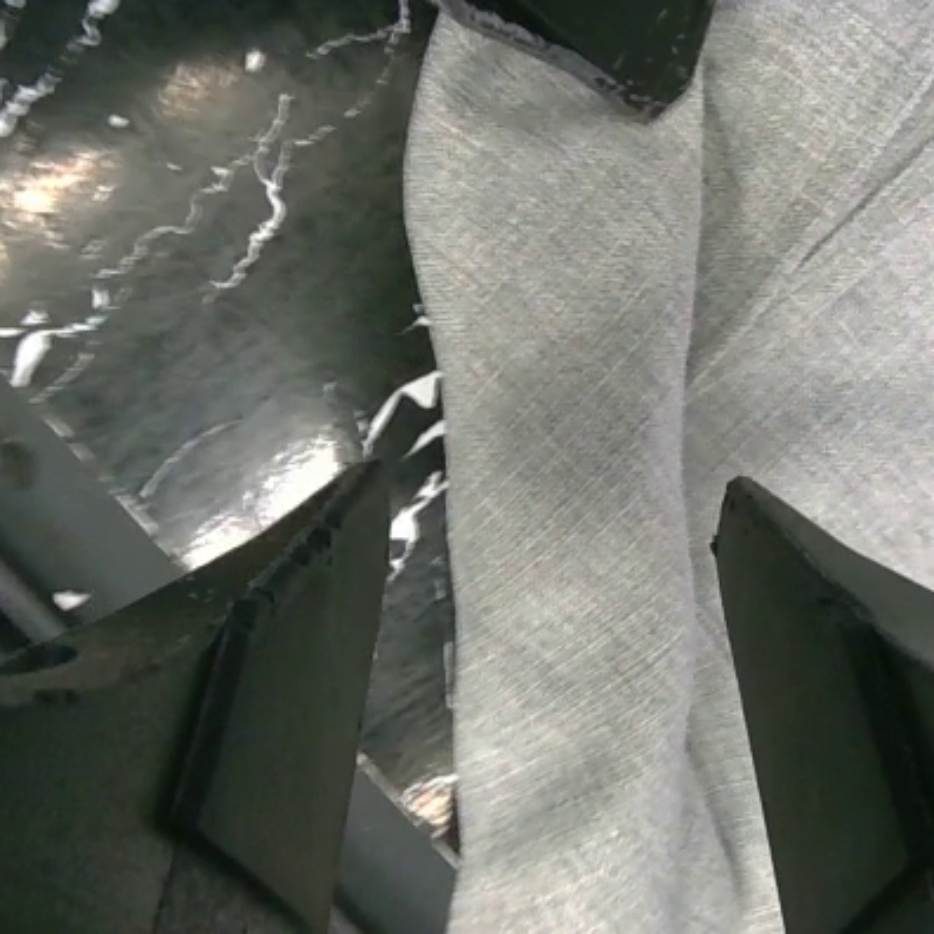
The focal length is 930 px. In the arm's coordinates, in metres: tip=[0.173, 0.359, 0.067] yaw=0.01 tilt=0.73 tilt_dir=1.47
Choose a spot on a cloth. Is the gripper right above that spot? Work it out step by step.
Cloth: at (930, 272)
Going straight down, the gripper lands at: (530, 454)
Offset right in the image ≈ 0.092 m
Offset up in the image ≈ 0.034 m
Image right, in the arm's axes = (cos(yaw), sin(yaw)) = (cos(0.01), sin(0.01)) = (1.000, 0.010)
Image up, in the arm's axes = (-sin(yaw), cos(yaw)) = (-0.010, 1.000)
Move = offset right × image right + offset up × image up = 0.092 × (1.000, 0.010) + 0.034 × (-0.010, 1.000) = (0.092, 0.035) m
Target = tip + move = (0.173, 0.359) + (0.092, 0.035) = (0.265, 0.394) m
Length of the move = √(0.092² + 0.035²) = 0.098 m
Lined up (within 0.02 m)? 0.098 ≥ 0.02, so no
